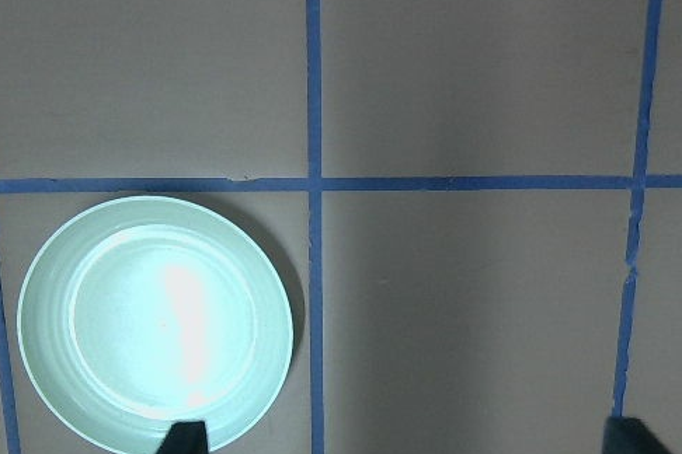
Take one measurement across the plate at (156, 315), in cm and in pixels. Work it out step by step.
Real size: about 19.8 cm
Opposite edges: (20, 342), (289, 308)
Size in the image = sqrt((289 - 20)^2 + (342 - 308)^2) = 271 px
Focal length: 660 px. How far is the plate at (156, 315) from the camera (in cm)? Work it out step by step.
Depth = focal length * real size / size in the image = 660 * 19.8 / 271 = 48.2 cm
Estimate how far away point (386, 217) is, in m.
0.488
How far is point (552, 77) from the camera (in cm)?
46.9
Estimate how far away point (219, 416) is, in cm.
50.6
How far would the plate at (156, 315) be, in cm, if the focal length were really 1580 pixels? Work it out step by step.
Depth = focal length * real size / size in the image = 1580 * 19.8 / 271 = 115.4 cm
